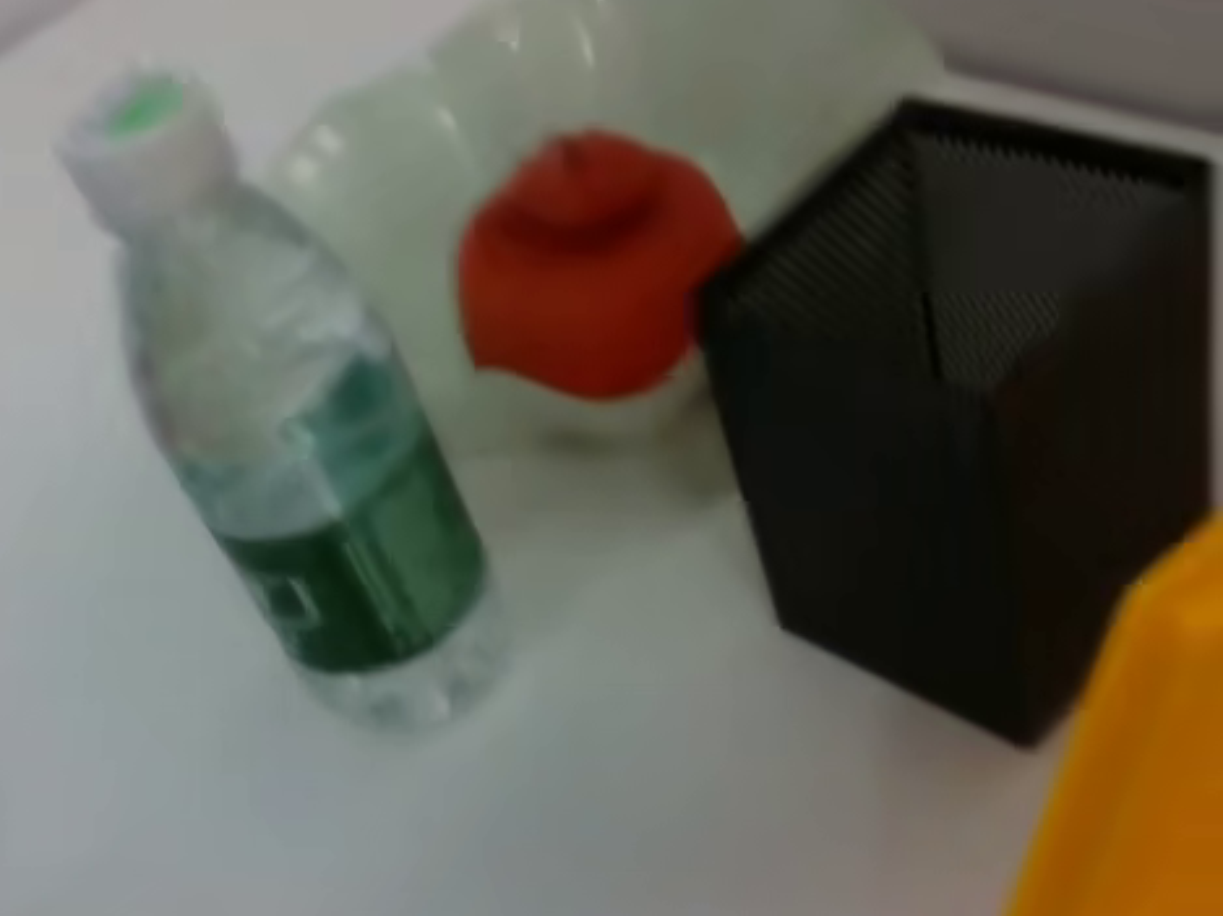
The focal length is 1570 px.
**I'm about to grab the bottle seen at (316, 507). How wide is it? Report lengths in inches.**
The bottle seen at (316, 507): about 2.3 in.

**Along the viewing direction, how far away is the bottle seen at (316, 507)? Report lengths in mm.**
The depth is 354 mm.

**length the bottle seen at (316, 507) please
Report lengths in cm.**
About 17.4 cm.

